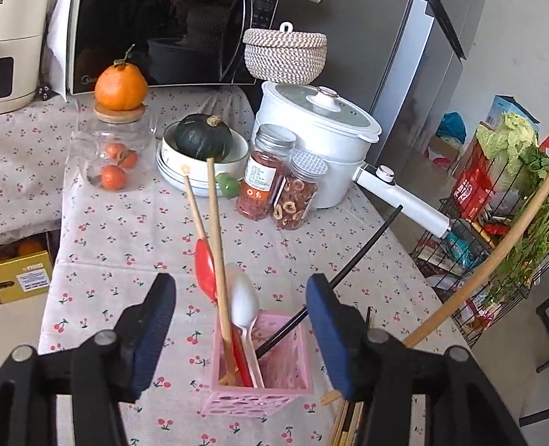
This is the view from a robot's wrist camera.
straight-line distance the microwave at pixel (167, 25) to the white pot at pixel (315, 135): 34.3 centimeters
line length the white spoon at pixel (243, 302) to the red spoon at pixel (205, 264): 4.1 centimeters
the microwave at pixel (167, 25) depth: 42.6 centimeters
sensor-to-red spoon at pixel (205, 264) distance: 19.8 centimeters
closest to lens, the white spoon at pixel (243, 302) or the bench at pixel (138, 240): the white spoon
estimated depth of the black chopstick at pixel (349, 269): 23.4 centimeters
